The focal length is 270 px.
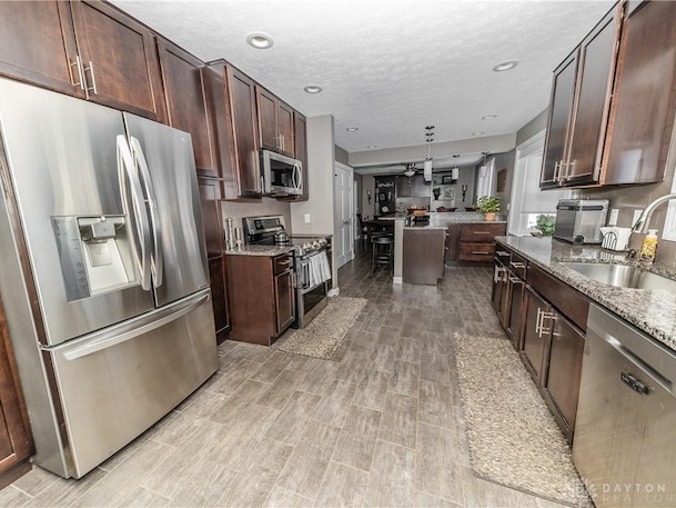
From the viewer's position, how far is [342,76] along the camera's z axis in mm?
2456

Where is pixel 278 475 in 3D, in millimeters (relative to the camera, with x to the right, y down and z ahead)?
(-302, 1105, 1327)

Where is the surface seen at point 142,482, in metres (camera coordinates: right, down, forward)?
(-0.95, 1.11, 1.28)

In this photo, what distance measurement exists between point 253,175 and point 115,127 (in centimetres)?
126

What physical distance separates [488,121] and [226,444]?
4925mm

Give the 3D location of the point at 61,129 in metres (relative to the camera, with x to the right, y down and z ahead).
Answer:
(-1.19, -0.53, 1.13)

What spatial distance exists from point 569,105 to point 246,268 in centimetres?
296

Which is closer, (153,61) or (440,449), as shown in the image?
(440,449)

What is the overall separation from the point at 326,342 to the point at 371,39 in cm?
253

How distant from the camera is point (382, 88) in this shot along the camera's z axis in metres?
2.74

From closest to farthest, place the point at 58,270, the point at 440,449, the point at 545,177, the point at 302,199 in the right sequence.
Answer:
1. the point at 58,270
2. the point at 440,449
3. the point at 545,177
4. the point at 302,199

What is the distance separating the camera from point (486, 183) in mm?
6622

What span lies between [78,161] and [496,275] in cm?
366

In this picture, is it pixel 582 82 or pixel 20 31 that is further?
pixel 582 82

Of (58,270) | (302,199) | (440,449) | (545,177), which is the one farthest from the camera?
(302,199)

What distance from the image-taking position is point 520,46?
6.76ft

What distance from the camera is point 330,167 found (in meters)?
3.66

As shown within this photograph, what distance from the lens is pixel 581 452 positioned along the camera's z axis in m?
1.24

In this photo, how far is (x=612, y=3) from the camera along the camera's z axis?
166 cm

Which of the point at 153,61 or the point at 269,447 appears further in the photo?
the point at 153,61

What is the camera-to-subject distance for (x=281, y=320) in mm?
2617

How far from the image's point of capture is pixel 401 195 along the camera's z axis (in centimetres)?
932

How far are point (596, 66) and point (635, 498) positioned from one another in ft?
7.68
